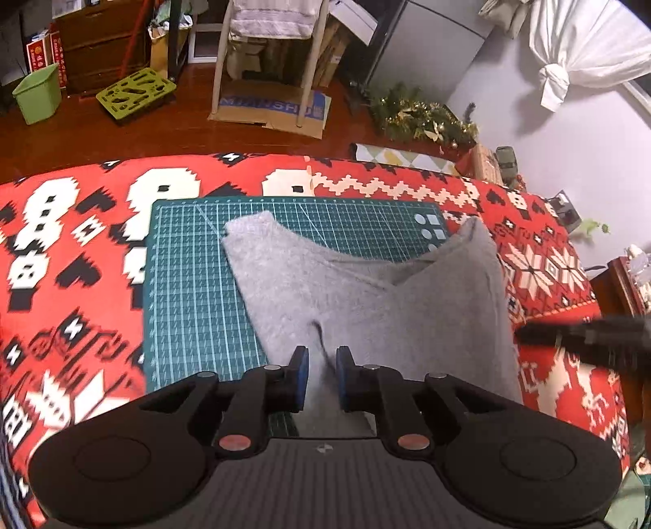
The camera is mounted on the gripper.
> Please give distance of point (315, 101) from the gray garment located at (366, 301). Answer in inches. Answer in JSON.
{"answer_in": 52}
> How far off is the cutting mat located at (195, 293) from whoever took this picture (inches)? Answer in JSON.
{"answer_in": 8}
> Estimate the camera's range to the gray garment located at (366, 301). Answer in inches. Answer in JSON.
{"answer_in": 9}
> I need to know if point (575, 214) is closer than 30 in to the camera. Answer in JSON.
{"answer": false}
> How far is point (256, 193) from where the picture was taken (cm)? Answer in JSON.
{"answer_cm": 27}
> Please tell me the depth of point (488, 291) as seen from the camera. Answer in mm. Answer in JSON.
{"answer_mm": 253}
